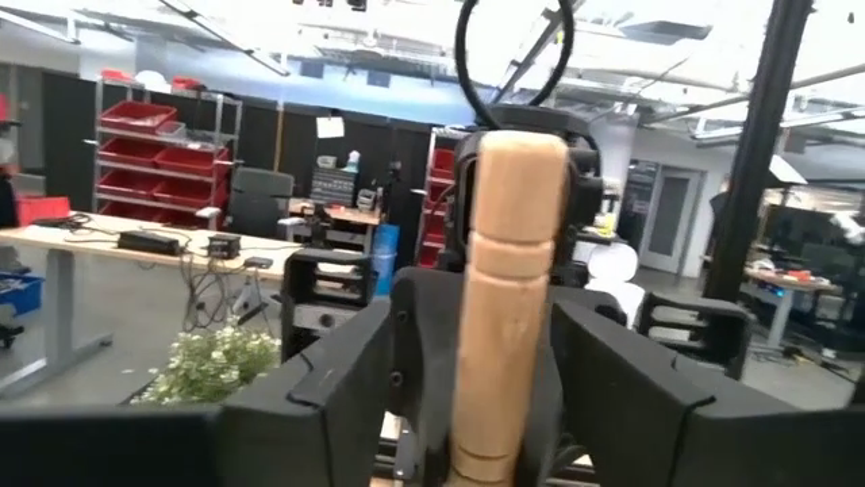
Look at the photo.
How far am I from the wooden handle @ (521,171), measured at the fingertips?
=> 4.4 cm.
